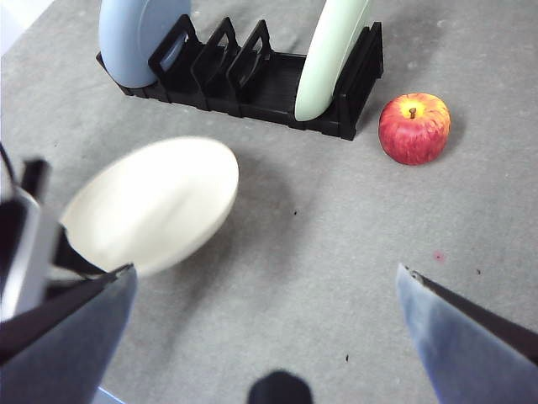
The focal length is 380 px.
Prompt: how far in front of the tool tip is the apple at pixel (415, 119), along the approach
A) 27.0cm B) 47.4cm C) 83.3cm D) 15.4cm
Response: A)

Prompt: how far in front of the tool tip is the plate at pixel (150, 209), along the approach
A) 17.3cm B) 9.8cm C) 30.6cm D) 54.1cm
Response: C)

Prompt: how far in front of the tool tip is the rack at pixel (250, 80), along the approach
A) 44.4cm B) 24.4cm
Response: A)

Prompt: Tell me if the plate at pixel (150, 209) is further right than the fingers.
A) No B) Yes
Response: A)

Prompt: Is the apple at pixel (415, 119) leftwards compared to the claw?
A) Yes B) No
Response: B)

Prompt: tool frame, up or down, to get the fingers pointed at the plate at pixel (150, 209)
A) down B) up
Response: A)

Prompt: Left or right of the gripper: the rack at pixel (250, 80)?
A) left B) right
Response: A)

